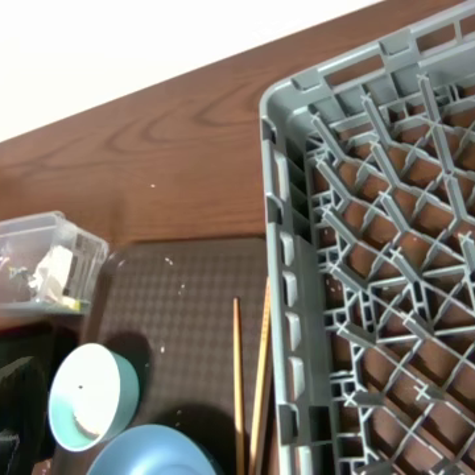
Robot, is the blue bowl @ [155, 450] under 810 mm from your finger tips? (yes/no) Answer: yes
